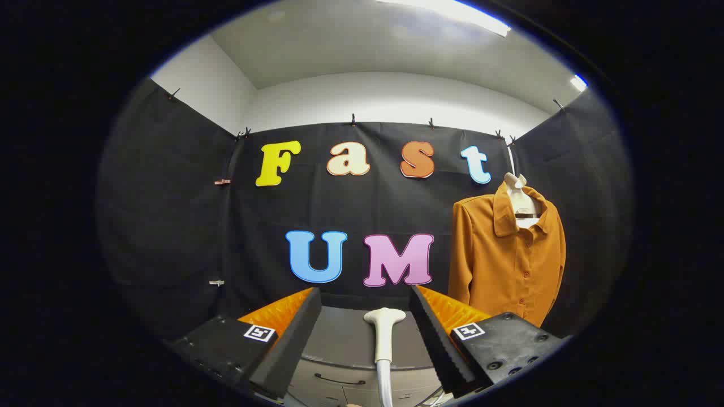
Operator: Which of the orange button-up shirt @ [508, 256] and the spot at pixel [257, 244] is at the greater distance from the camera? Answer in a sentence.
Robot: The spot at pixel [257, 244] is further away.
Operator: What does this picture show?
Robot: A fisheye view from a gripper shows black cloth walls with colorful letters reading "Fast UM", an orange-brown button-up shirt hanging on the right, and a white handle-like object between the gripper's jaws.
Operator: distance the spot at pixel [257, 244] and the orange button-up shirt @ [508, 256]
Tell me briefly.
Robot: About 45.6 inches apart.
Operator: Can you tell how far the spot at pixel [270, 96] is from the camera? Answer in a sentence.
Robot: I'd say 46.7 inches.
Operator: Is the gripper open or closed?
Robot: The gripper is open.
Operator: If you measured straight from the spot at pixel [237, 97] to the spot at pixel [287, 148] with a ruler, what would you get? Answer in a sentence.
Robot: The distance is about 40.8 inches.
